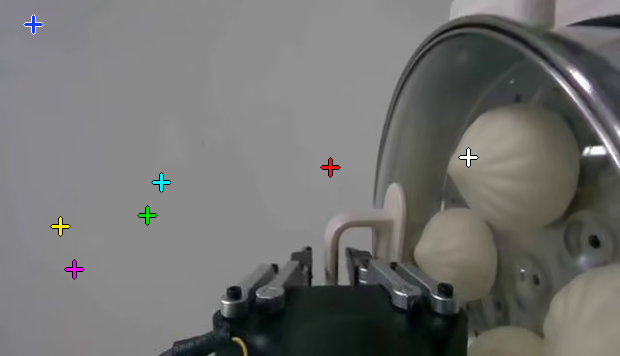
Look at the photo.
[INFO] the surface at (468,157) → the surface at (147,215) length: 0.475 meters
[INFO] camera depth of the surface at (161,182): 0.497 meters
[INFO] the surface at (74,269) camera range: 0.494 meters
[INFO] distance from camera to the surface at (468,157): 0.185 meters
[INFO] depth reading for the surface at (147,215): 0.498 meters
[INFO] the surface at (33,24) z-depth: 0.480 meters
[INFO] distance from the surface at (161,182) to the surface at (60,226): 0.171 meters
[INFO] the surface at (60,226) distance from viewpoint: 0.491 meters
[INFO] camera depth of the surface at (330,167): 0.503 meters
